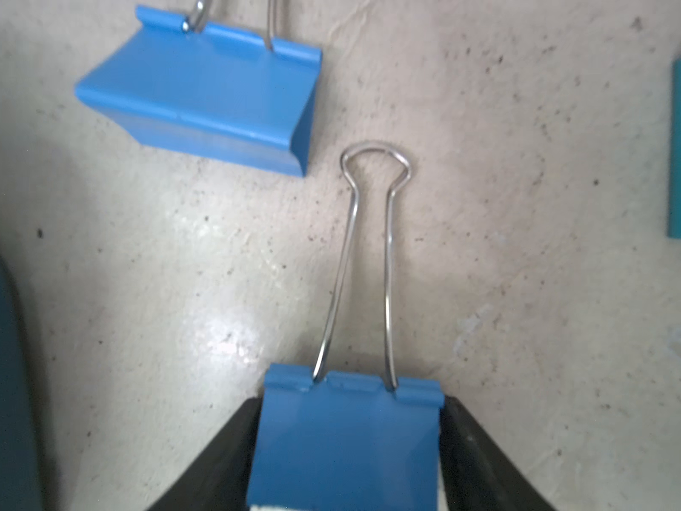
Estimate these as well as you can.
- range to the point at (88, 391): 4.0 inches.
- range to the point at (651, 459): 3.8 inches.
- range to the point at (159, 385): 4.0 inches.
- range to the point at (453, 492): 3.4 inches.
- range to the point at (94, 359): 4.0 inches.
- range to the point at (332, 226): 3.6 inches.
